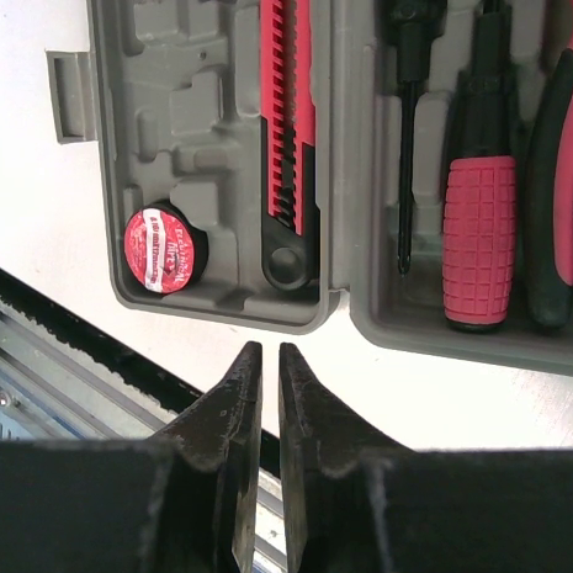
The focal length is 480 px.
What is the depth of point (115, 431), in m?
0.30
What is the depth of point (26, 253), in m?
0.32
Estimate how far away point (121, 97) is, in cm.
23.7
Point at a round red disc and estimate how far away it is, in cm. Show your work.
Location: (157, 245)
Edges: (159, 210), (159, 292)
Size in pixels = 292 - 210 = 82 px
Real size ≈ 4.0 cm
Depth = focal length * real size / size in pixels = 480 * 4.0 / 82 = 23.4 cm
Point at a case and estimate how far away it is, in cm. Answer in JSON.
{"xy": [165, 86], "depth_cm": 22.4}
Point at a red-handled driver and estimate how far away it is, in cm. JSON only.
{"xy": [481, 194], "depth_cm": 15.1}
